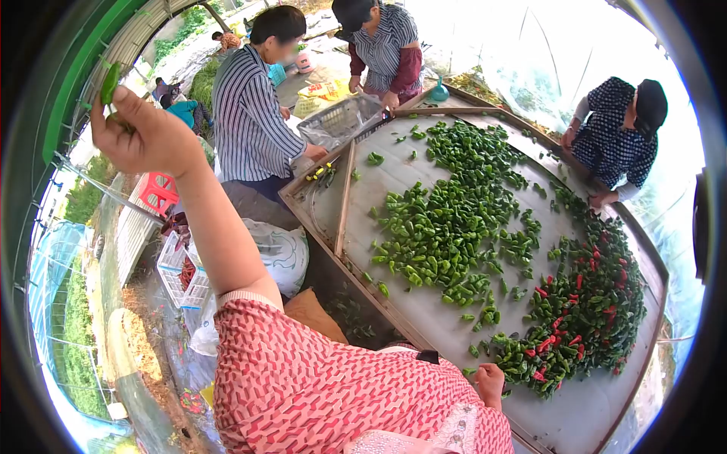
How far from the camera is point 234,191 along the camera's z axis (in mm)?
1991

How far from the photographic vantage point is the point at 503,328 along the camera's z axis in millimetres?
579

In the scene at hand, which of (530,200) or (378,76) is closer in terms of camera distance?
(530,200)

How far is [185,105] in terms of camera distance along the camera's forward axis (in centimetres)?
192.3

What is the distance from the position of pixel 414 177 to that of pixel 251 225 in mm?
935

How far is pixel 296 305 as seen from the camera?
4.174 ft

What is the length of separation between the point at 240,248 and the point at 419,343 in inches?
22.42

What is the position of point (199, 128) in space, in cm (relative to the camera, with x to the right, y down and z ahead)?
(-199.7, -122.4, 225.8)

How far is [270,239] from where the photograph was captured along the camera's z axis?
48.51 inches

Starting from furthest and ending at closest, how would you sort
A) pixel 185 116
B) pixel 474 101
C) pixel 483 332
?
pixel 185 116 > pixel 474 101 > pixel 483 332

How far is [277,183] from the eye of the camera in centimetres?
115.0

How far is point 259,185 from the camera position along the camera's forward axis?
1131 mm

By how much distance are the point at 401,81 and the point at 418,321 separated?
1096 millimetres

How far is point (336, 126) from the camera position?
1373 millimetres

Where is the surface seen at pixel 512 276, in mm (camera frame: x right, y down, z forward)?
(531, 174, 650)

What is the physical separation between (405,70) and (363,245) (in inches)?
35.04

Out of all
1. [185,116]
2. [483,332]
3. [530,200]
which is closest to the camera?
[483,332]

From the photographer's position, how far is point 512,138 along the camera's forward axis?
3.012ft

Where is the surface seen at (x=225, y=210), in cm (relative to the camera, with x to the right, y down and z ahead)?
(-16.5, -1.9, 25.9)

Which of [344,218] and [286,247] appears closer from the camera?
[344,218]

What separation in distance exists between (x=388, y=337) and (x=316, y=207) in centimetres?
91.3

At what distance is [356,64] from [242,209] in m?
1.44
